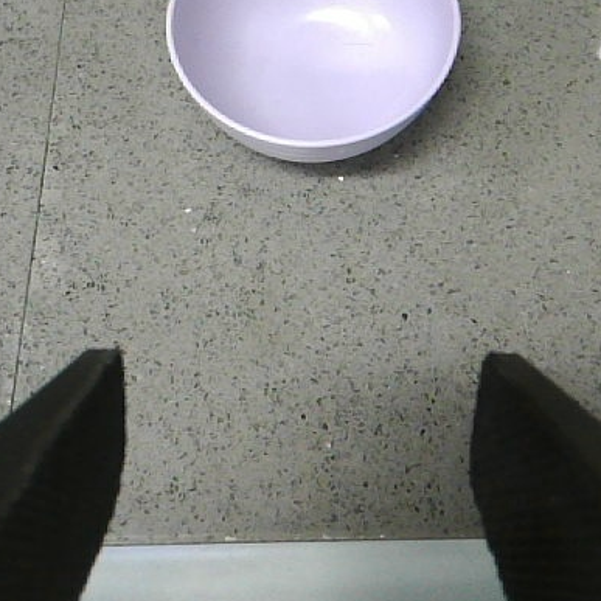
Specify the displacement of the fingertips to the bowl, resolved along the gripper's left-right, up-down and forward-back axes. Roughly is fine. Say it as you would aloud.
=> right: one centimetre, then up: two centimetres, then forward: thirty-one centimetres
